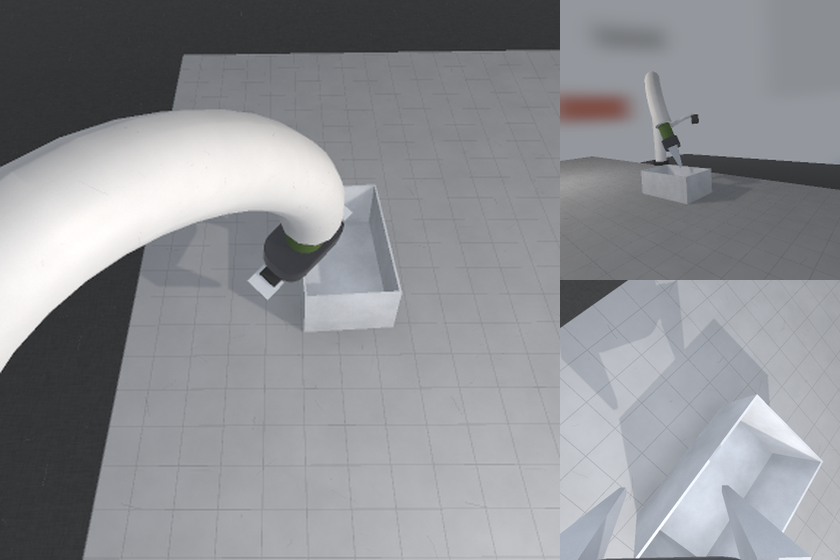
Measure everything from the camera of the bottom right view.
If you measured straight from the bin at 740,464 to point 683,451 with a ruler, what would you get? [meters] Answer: 0.094 meters
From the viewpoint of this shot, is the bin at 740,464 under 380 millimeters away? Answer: yep
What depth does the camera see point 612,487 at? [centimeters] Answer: 19.0 centimeters
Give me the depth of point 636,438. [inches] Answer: 8.0 inches
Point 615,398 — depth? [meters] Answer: 0.198 meters
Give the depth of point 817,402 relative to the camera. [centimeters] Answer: 32.1 centimeters
